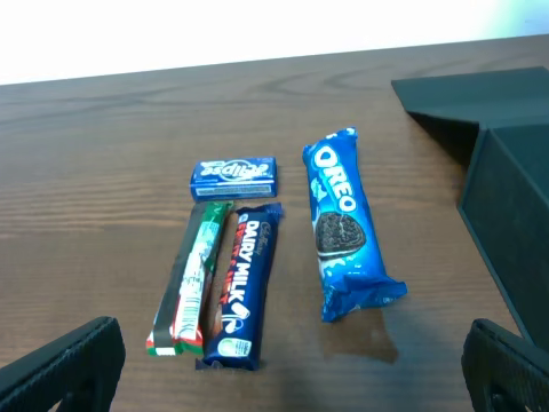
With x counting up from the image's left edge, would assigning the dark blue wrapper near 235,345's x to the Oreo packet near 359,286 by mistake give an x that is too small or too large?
too small
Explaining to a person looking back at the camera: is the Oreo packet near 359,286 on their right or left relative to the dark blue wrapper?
left
